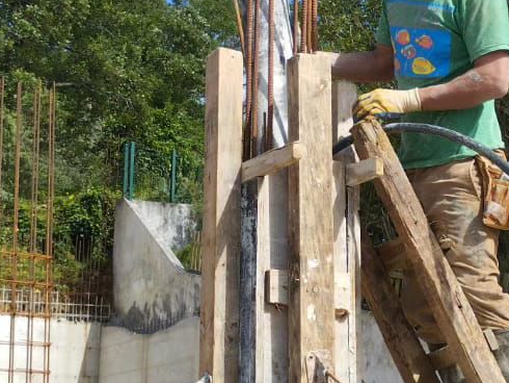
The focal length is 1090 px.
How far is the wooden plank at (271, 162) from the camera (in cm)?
301.8
